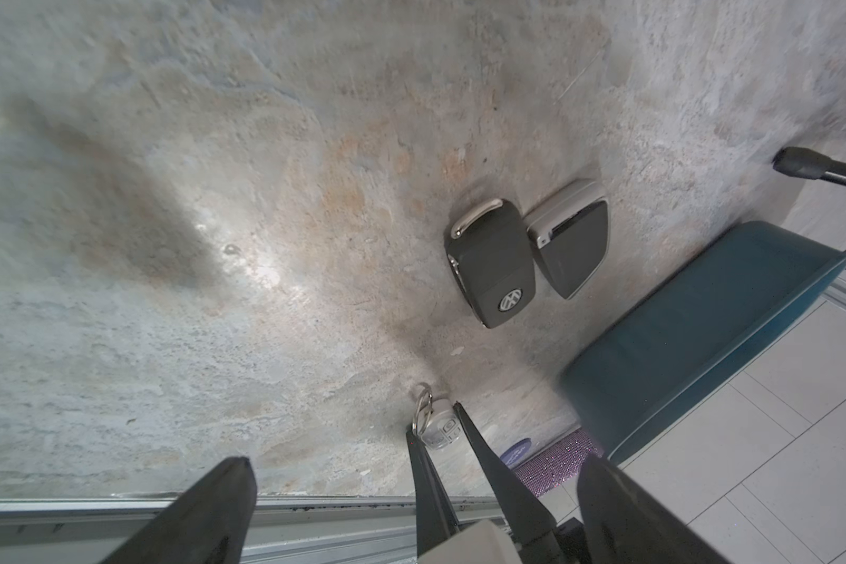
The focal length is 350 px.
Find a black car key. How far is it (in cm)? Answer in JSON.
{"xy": [489, 255], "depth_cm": 13.8}
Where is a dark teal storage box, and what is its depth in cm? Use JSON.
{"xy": [693, 334], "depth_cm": 26.5}
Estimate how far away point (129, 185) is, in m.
0.082
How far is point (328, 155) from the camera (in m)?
0.101
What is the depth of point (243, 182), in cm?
9.4
